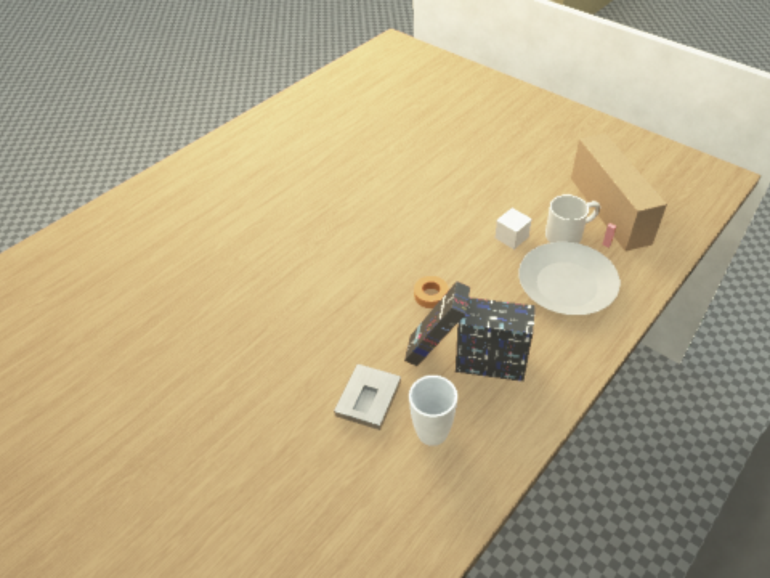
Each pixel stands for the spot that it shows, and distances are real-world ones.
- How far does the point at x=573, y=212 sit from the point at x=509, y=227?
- approx. 5.5 inches
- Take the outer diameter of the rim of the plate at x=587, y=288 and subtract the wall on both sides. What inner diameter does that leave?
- approx. 6.8 inches
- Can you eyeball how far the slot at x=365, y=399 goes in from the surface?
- approx. 0.5 inches
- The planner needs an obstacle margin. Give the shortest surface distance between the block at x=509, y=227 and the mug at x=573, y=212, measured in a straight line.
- approx. 1.3 inches
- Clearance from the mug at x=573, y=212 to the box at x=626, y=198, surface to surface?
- approx. 0.6 inches
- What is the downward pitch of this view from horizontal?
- approx. 48°
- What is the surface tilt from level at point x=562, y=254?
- approx. 27°
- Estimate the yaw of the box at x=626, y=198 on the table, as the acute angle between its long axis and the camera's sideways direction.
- approx. 75°
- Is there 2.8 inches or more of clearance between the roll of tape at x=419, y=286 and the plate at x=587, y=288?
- yep
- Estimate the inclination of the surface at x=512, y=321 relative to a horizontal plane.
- approx. 1°
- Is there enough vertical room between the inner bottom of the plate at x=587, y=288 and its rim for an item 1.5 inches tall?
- nope
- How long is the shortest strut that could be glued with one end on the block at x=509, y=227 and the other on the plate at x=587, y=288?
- approx. 1.4 inches
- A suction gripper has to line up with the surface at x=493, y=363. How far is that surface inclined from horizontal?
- approx. 90°
